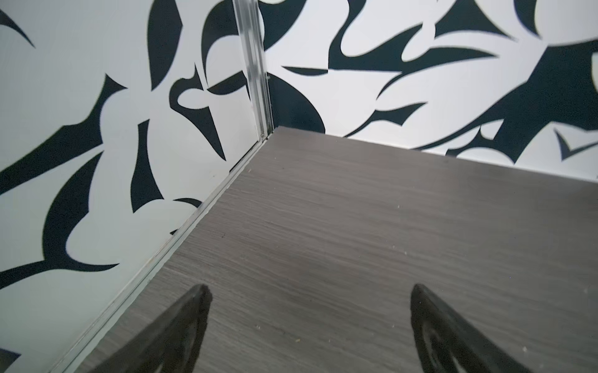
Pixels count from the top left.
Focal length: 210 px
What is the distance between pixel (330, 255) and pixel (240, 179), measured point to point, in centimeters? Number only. 20.3
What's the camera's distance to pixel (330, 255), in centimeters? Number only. 26.4
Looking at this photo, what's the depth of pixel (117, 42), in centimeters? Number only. 23.3
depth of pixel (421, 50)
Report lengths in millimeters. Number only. 360
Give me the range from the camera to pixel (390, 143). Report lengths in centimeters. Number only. 47.1
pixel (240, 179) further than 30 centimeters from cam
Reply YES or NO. YES
